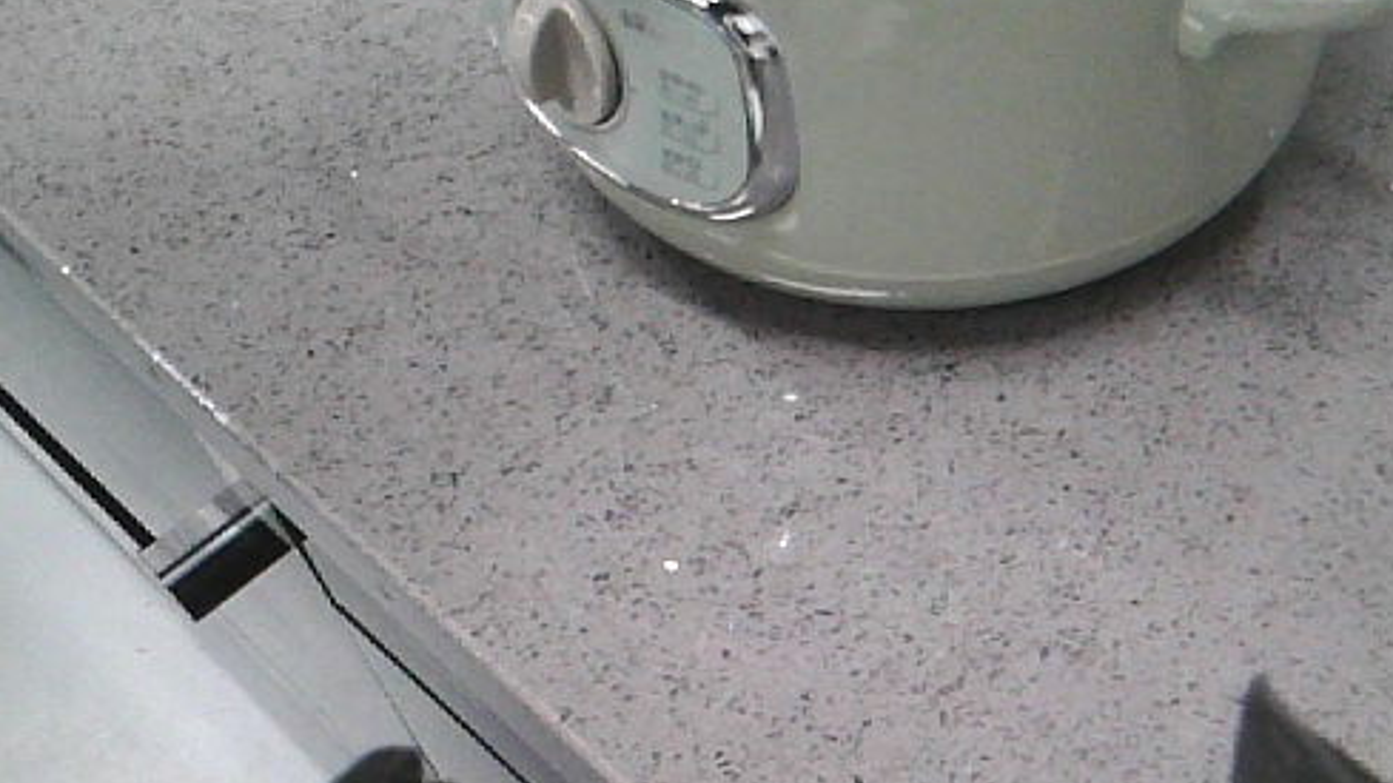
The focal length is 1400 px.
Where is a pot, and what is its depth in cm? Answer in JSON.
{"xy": [853, 115], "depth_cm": 32.7}
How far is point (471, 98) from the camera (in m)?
0.470
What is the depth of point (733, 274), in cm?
39.5
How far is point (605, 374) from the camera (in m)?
0.400
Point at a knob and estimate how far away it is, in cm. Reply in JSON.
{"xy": [562, 58], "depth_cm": 34.6}
